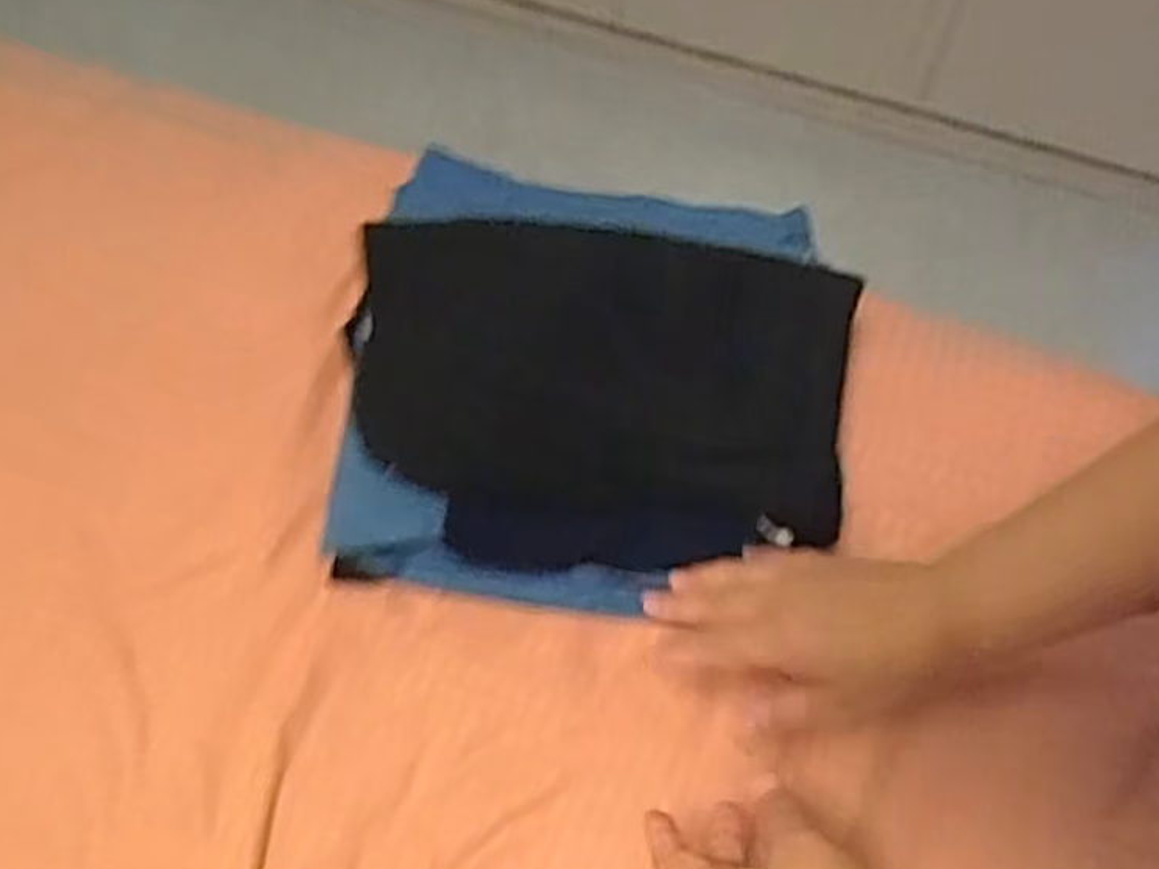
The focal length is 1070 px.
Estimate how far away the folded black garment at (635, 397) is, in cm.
64.7
